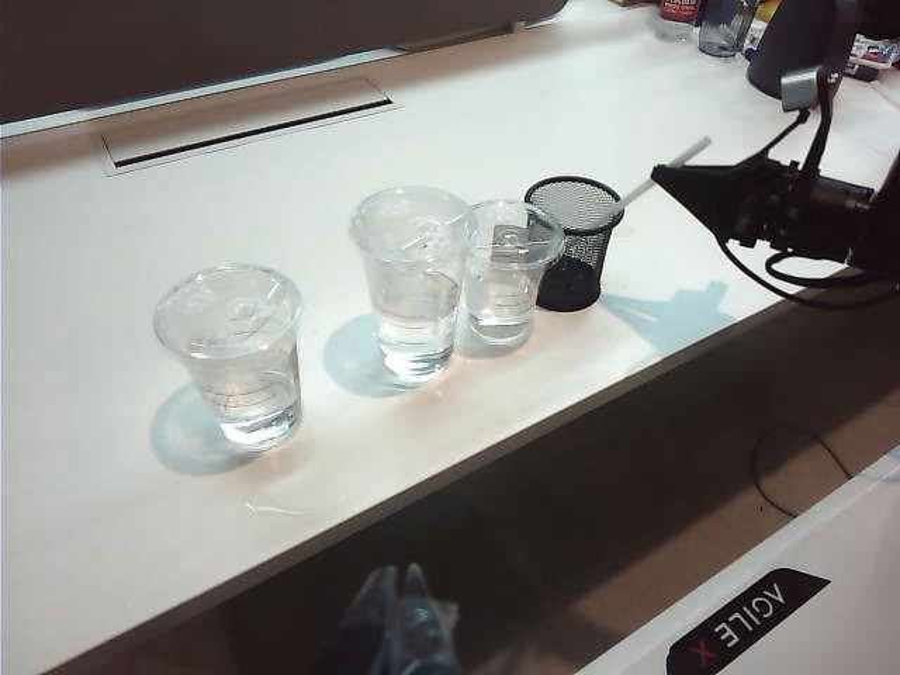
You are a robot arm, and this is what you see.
the small coffee cup seen at column 504, row 273 depth estimate: 0.517 metres.
the small coffee cup seen at column 504, row 273 left or right of hand: Right.
